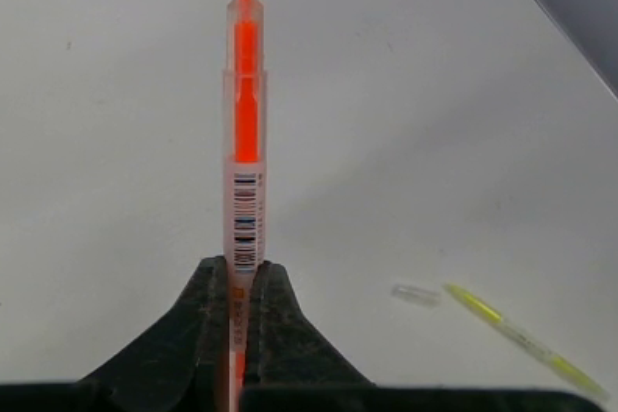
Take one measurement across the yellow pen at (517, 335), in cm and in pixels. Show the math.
Physical span ~ 14.9 cm
Edges: (445, 284), (607, 399)
Apparent span = sqrt((607 - 445)**2 + (399 - 284)**2) = 199 px
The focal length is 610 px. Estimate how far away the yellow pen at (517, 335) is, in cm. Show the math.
Distance from the camera = focal length * physical span / apparent span = 610 * 14.9 / 199 = 45.7 cm
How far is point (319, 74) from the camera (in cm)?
49.9
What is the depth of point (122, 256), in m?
0.38
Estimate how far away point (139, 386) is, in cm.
7.6
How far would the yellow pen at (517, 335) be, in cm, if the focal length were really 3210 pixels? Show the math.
Distance from the camera = focal length * physical span / apparent span = 3210 * 14.9 / 199 = 240.3 cm
